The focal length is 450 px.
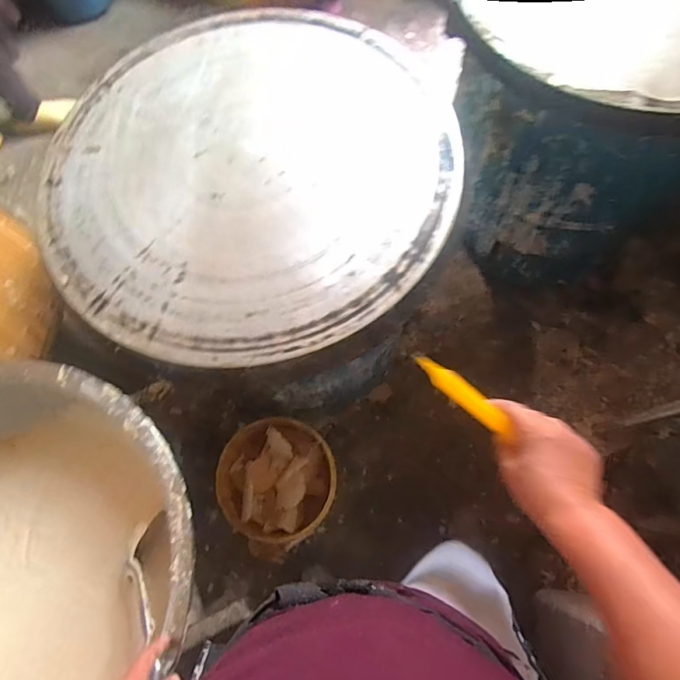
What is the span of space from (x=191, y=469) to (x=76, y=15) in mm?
1706

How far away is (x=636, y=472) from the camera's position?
1193mm

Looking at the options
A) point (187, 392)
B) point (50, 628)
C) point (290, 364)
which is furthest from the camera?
point (187, 392)

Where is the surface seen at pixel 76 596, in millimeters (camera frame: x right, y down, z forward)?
(-386, 376, 667)

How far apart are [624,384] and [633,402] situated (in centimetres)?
7.0

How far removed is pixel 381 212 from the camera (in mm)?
636

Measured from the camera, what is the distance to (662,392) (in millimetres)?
1216

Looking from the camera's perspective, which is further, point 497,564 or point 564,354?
point 564,354

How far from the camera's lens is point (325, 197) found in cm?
64.4

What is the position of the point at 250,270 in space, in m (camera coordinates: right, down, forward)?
(-0.120, -0.093, 0.610)

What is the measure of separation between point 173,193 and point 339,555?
0.948 m

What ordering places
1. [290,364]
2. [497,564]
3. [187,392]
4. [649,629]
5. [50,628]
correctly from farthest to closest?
[187,392], [497,564], [50,628], [290,364], [649,629]

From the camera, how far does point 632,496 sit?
1.189 metres

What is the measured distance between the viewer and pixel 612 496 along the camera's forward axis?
121.1cm

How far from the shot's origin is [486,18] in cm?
75.5

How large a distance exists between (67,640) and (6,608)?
0.108 meters

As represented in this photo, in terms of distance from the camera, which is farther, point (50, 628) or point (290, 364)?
point (50, 628)

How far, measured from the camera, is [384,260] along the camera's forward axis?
610mm

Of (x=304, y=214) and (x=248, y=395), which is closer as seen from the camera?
(x=304, y=214)

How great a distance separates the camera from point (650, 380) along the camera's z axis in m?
1.257

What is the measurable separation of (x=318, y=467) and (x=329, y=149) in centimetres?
71.8

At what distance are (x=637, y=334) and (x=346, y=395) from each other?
890 mm

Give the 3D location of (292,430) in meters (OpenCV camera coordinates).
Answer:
(-0.113, 0.214, 1.076)
